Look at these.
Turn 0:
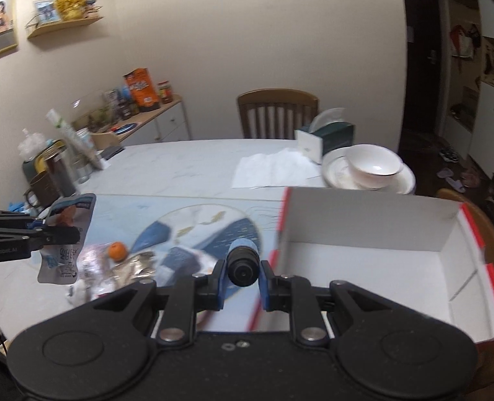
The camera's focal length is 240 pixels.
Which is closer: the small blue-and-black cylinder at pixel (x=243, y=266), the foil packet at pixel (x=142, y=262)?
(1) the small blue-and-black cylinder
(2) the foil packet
1
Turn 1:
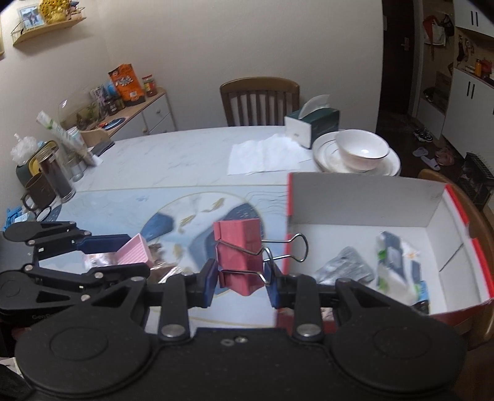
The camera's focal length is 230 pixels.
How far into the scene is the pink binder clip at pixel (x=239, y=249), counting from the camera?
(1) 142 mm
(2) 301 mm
1
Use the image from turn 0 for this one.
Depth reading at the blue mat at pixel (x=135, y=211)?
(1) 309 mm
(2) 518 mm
2
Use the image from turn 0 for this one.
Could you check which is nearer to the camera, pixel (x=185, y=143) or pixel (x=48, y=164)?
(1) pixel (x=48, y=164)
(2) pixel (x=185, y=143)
1
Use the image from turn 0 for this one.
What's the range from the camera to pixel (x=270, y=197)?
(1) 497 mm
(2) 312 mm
1
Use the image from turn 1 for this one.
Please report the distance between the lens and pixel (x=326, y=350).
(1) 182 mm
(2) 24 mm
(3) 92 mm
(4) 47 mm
4
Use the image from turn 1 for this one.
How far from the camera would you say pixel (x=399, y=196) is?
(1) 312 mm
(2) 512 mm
1
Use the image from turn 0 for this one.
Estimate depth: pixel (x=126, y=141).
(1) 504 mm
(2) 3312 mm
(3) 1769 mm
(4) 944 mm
4
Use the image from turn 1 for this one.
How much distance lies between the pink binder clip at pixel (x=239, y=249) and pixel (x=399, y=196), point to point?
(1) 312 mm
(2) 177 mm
1
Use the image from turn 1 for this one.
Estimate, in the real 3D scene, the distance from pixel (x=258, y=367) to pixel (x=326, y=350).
18 mm.
